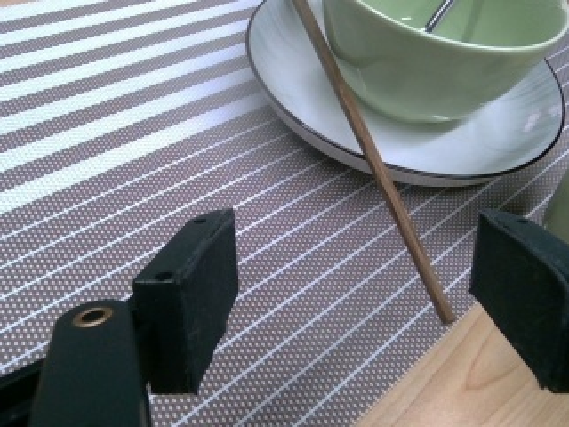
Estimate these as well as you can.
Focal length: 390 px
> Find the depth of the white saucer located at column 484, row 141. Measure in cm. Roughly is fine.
21 cm
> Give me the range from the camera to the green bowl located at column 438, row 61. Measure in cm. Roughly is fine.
15 cm
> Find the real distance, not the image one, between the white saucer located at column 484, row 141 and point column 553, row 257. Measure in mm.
162 mm
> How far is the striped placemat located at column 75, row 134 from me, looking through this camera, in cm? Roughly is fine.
20 cm
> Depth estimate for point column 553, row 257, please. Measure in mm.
70 mm
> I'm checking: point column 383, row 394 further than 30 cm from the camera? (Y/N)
N
